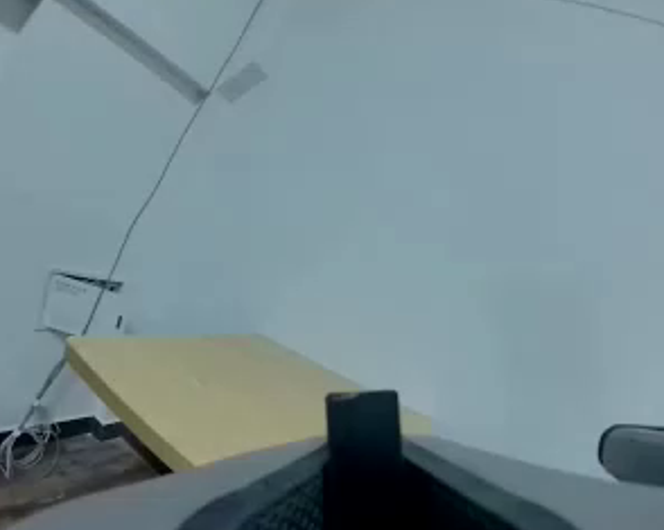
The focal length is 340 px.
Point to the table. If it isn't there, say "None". (213, 386)
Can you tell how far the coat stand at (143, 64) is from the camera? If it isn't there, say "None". None
